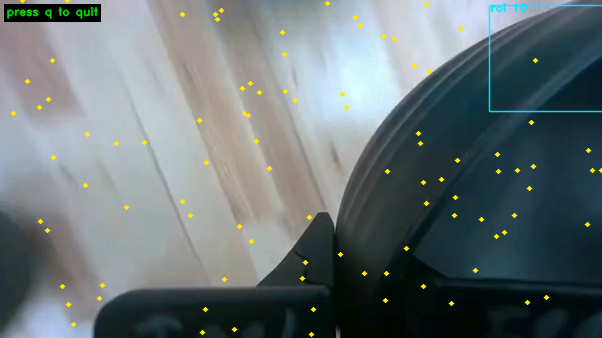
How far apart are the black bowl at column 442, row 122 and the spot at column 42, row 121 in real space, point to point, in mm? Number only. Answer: 324
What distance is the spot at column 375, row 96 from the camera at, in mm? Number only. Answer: 267
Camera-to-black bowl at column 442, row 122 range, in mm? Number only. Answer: 64
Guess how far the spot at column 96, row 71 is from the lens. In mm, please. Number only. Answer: 259
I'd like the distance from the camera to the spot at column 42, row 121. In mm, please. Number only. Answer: 261
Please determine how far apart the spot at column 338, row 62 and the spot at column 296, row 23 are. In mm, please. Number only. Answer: 49
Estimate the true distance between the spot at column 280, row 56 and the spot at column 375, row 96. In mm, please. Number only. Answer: 90
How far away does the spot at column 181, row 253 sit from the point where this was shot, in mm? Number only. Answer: 273
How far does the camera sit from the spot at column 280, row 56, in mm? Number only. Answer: 263
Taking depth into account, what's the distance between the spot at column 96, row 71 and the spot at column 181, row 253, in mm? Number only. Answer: 174
